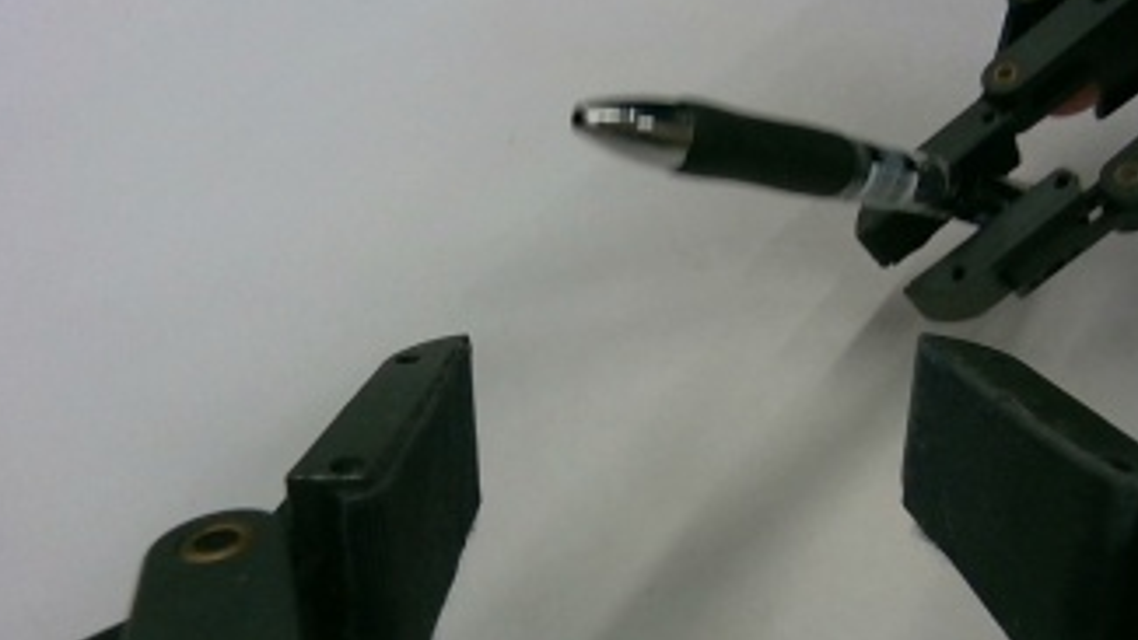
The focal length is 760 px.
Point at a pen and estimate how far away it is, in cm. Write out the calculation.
Location: (684, 134)
Opposite edges: (756, 183), (767, 121)
Apparent span = √((767 - 756)² + (183 - 121)²) = 63 px
True span ≈ 1.1 cm
Depth = focal length · true span / apparent span = 760 · 1.1 / 63 = 13.3 cm
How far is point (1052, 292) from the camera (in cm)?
21.7
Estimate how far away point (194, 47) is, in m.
0.269
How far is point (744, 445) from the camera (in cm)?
18.4
